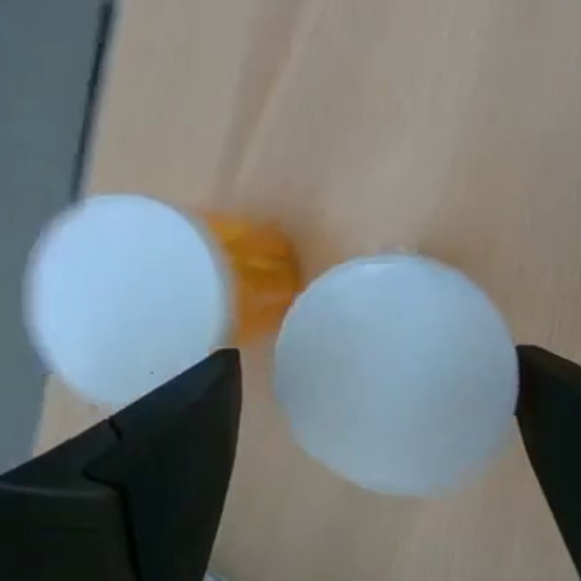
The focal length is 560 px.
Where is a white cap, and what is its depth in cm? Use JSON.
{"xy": [393, 359], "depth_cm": 9.3}
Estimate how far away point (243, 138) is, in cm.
17.1
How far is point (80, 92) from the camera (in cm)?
119.9
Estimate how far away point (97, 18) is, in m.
1.173
